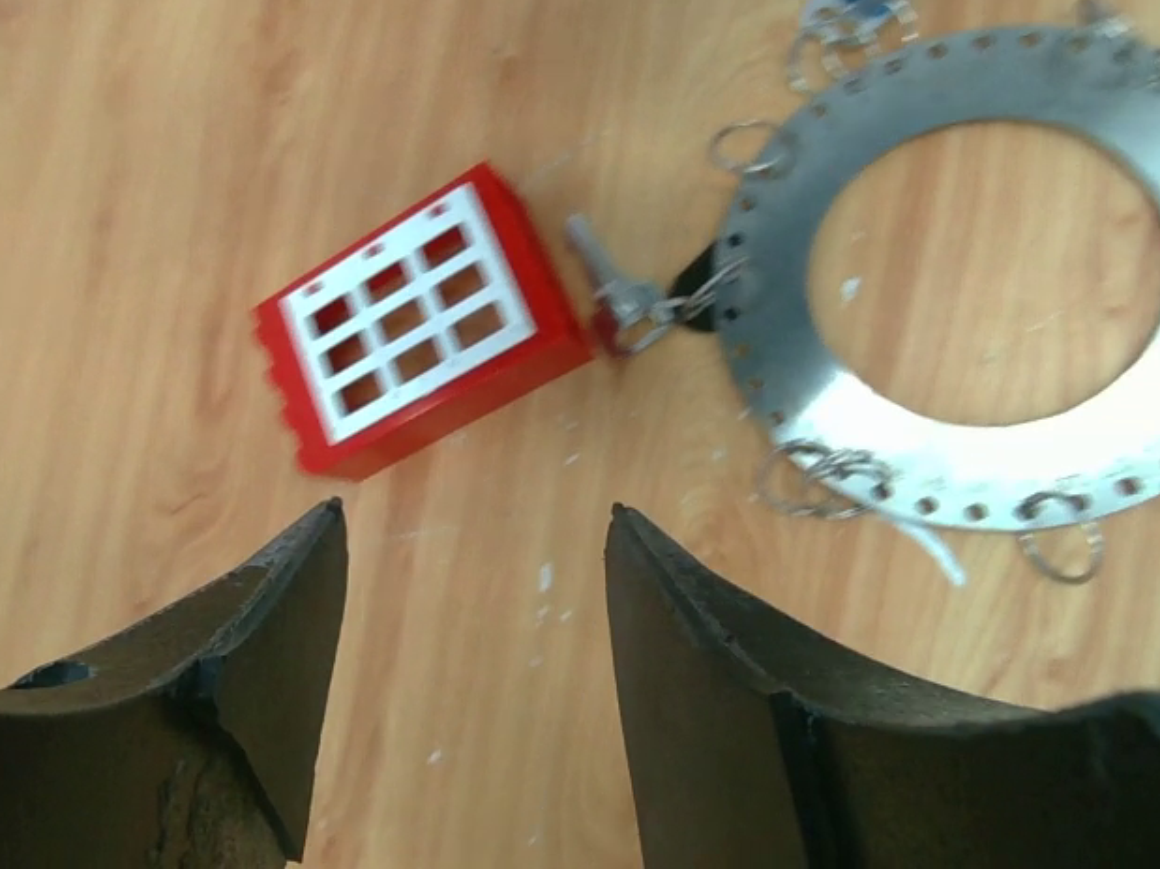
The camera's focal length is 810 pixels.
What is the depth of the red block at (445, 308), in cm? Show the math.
True size: about 9.7 cm
Edge pixels: (282, 394), (546, 256)
Size in the image = sqrt((546 - 282)^2 + (394 - 256)^2) = 298 px
Distance = focal length * true size / size in the image = 810 * 9.7 / 298 = 26.4 cm
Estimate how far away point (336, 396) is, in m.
0.257
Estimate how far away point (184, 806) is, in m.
0.067
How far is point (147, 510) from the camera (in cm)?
32.6
